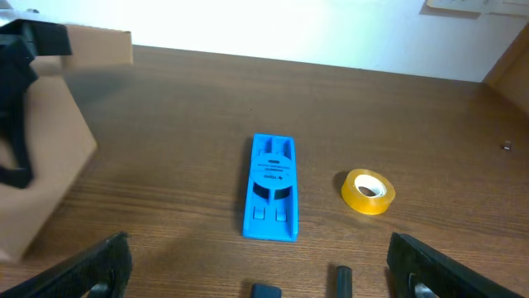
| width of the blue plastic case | 5.2 cm |
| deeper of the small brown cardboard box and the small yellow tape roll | the small yellow tape roll |
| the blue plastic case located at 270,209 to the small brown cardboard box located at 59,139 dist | 20.9 cm |
